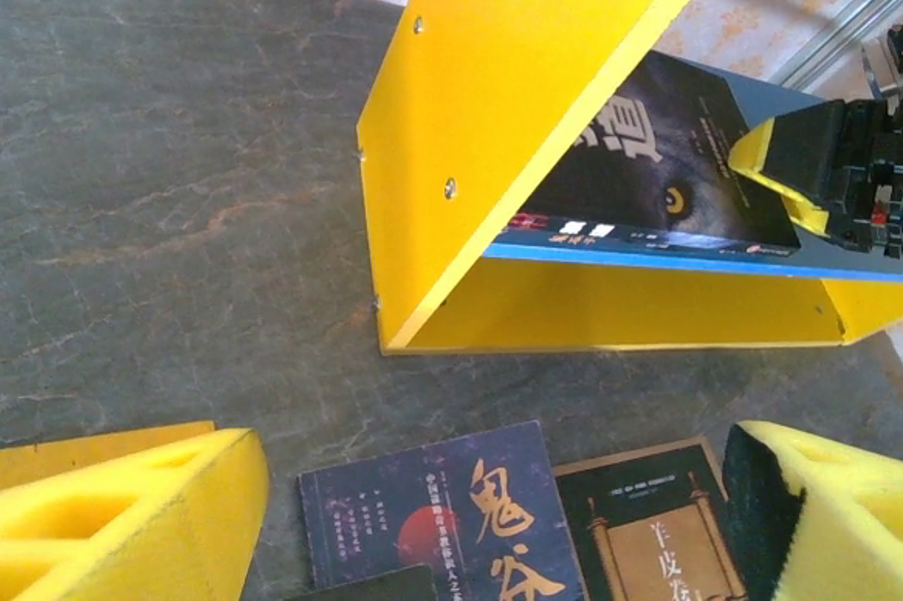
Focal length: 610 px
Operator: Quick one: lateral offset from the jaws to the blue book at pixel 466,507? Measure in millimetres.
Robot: About 16 mm left, I think.
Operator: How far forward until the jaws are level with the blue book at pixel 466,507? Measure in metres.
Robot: Roughly 0.177 m.
